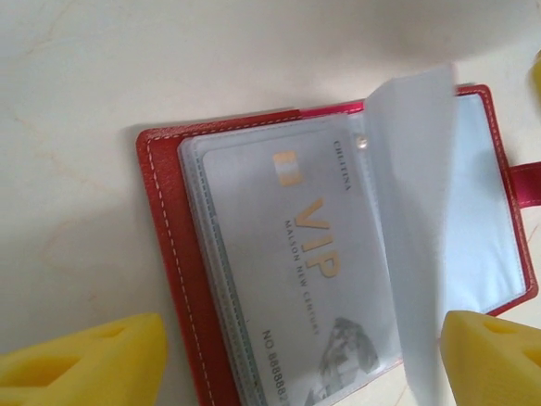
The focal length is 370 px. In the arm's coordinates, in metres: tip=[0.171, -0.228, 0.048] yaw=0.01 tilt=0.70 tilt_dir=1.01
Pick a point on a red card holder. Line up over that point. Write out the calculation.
Red card holder: at (532, 184)
Spot straight below the gripper: (271, 313)
Offset right in the image ≈ 0.125 m
Offset up in the image ≈ 0.047 m
Image right, in the arm's axes = (cos(yaw), sin(yaw)) = (cos(0.01), sin(0.01)) = (1.000, 0.010)
Image up, in the arm's axes = (-sin(yaw), cos(yaw)) = (-0.010, 1.000)
Move = offset right · image right + offset up · image up = 0.125 · (1.000, 0.010) + 0.047 · (-0.010, 1.000) = (0.125, 0.048) m
Goal = tip + move = (0.171, -0.228) + (0.125, 0.048) = (0.296, -0.180) m
Distance to move = √(0.125² + 0.048²) = 0.134 m
Lined up before moving (within 0.02 m)? 0.134 ≥ 0.02, so no
